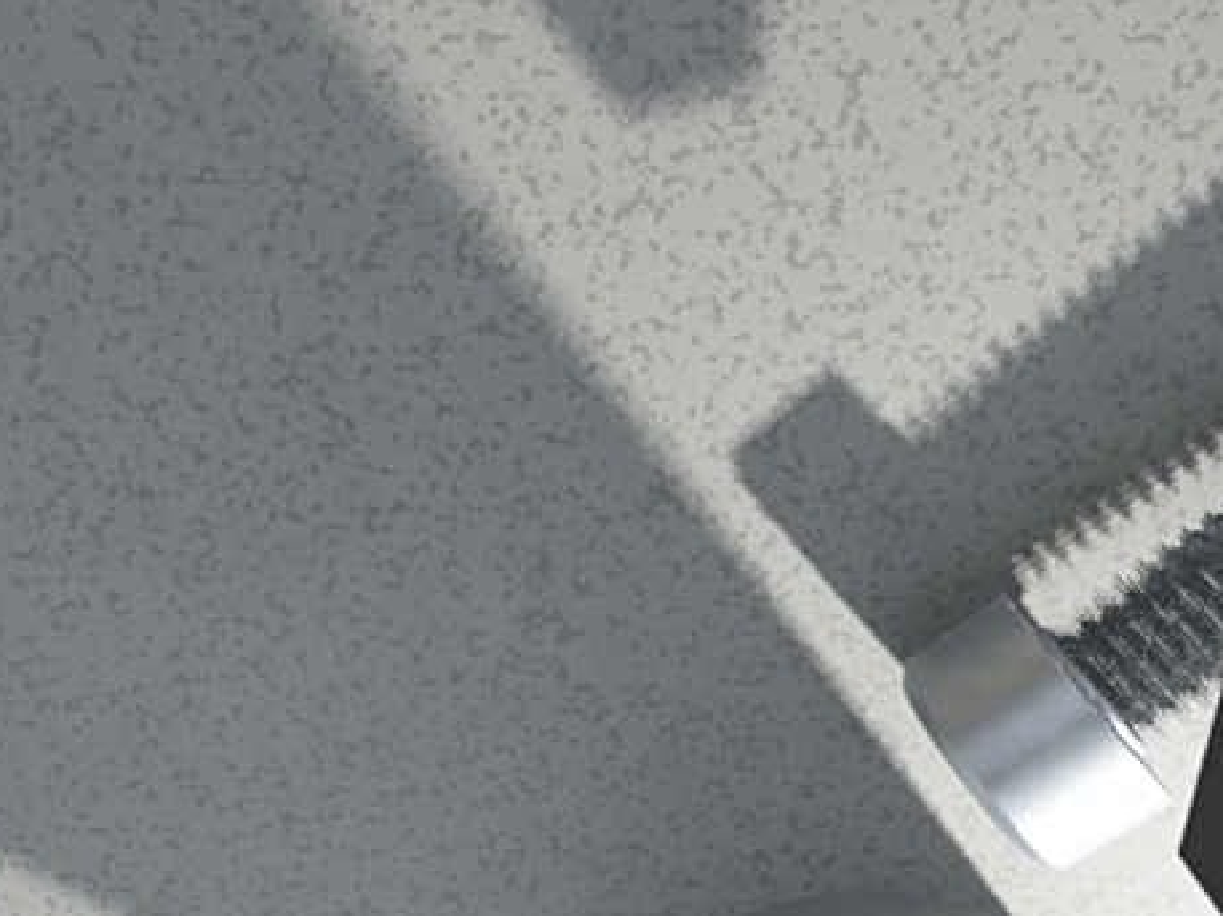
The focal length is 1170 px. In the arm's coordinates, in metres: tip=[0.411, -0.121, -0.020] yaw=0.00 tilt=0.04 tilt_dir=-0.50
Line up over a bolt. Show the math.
Bolt: at (1162, 639)
Going straight down, the gripper lands at: (529, 499)
Gap right in the picture ≈ 0.060 m
Gap up in the picture ≈ -0.008 m
Picture right, in the arm's axes = (cos(yaw), sin(yaw)) = (cos(0.00), sin(0.00)) = (1.000, 0.000)
Picture up, in the arm's axes = (-sin(yaw), cos(yaw)) = (0.000, 1.000)
Move = gap right × picture right + gap up × picture up = 0.060 × (1.000, 0.000) + (-0.008) × (0.000, 1.000) = (0.060, -0.008) m
Goal = tip + move = (0.411, -0.121) + (0.060, -0.008) = (0.471, -0.129) m
Length of the move = √(0.060² + (-0.008)²) = 0.061 m
Already lined up (within 0.02 m)? 0.061 ≥ 0.02, so no
